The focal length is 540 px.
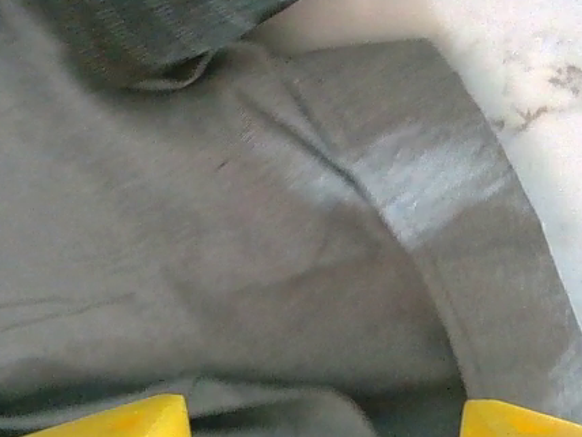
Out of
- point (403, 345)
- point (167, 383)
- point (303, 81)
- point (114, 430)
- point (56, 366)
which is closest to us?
point (114, 430)

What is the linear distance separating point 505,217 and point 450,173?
0.020 m

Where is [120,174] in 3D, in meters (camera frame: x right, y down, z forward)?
(-0.061, -0.016, 0.197)

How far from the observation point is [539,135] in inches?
5.58

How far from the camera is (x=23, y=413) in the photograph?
0.278 metres

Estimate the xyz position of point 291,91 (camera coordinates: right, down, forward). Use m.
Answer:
(0.000, -0.033, 0.142)

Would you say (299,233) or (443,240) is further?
(299,233)

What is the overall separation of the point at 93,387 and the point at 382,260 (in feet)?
0.544

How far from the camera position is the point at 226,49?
14.8 centimetres

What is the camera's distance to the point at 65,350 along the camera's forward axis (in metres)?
0.263

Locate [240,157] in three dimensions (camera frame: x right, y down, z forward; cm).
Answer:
(-1.5, -1.8, 15.6)

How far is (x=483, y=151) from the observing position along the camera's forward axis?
137mm

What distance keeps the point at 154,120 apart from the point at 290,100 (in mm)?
43

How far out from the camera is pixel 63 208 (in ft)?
0.706

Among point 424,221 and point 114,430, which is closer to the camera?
point 114,430

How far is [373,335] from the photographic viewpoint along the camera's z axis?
0.640 feet

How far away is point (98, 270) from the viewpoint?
0.227 m

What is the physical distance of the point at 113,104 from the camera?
160 mm

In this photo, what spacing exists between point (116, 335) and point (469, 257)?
0.545ft

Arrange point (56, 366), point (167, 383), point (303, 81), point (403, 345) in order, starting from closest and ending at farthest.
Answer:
point (303, 81) < point (403, 345) < point (167, 383) < point (56, 366)

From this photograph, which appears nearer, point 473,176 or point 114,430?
point 114,430

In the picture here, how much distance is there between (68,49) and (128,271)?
10.4 cm

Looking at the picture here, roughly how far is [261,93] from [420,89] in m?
0.042
